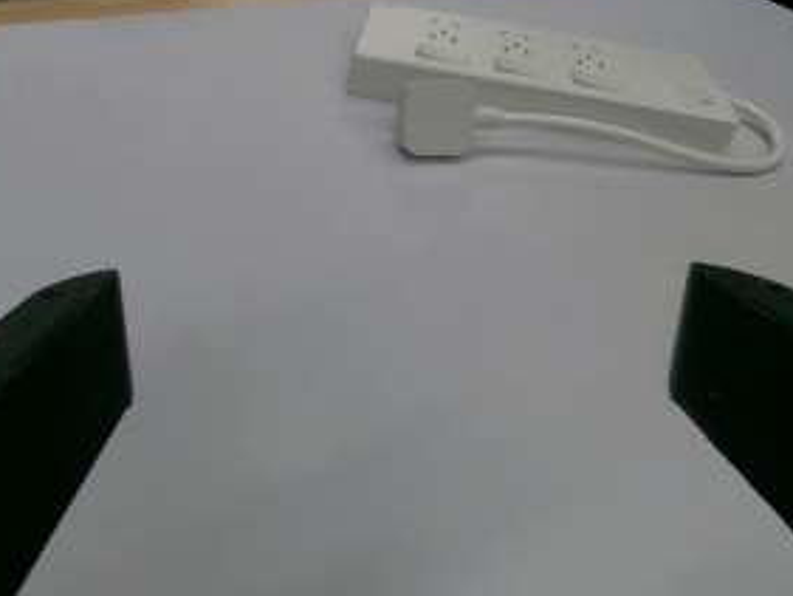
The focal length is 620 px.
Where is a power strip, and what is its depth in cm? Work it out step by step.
Location: (644, 91)
Edges: (355, 46), (732, 106)
Size in pixels = √((732 − 355)² + (106 − 46)²) = 382 px
Physical size ≈ 21.3 cm
Depth = focal length × physical size ÷ size in pixels = 620 × 21.3 ÷ 382 = 34.6 cm
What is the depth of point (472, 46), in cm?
36.0
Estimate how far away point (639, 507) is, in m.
0.181
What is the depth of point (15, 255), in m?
0.232
